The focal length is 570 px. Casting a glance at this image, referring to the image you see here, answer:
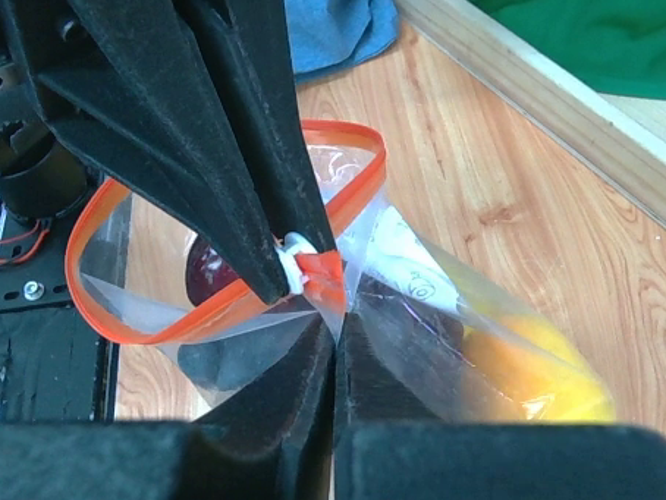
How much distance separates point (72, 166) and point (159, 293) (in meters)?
0.117

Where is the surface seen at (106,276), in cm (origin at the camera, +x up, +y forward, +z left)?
(-1.9, 42.8, 16.7)

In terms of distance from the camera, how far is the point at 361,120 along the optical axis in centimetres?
48.7

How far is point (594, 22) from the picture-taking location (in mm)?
484

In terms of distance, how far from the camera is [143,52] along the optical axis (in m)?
0.108

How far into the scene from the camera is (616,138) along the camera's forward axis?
1.319 feet

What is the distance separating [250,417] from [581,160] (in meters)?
0.430

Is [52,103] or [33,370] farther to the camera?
[33,370]

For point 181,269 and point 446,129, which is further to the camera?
point 446,129

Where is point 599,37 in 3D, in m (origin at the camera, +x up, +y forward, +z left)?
(0.188, 0.489, -0.235)

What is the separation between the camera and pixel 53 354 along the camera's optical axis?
396 millimetres

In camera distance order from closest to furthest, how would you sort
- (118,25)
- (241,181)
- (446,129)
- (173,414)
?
(118,25) < (241,181) < (173,414) < (446,129)

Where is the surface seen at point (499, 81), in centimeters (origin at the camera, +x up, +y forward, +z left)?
(14.4, 47.8, -14.2)

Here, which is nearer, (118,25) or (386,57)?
(118,25)

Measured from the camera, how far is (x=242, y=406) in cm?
8.5

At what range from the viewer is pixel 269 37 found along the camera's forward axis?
0.123 m

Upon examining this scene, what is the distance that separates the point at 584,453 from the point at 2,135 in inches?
15.36

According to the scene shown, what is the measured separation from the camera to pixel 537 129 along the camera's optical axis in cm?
46.7

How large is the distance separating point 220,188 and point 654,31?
0.490 metres

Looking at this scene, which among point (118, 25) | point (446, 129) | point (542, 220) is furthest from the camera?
point (446, 129)

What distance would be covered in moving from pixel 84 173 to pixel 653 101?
470 millimetres

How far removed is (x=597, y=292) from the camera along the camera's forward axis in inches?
15.27

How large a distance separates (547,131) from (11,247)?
43.0 centimetres
